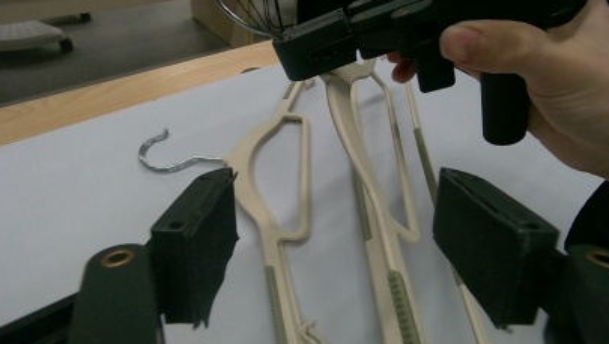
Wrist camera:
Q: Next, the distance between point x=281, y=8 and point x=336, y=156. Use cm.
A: 176.8 centimeters
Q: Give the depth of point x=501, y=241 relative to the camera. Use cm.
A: 7.6 centimeters
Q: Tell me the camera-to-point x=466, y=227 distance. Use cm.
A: 8.8 centimeters
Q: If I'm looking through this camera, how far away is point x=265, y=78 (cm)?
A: 40.4 centimeters
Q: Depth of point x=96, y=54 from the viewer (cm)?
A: 153.0 centimeters
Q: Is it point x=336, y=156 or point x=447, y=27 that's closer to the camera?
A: point x=447, y=27
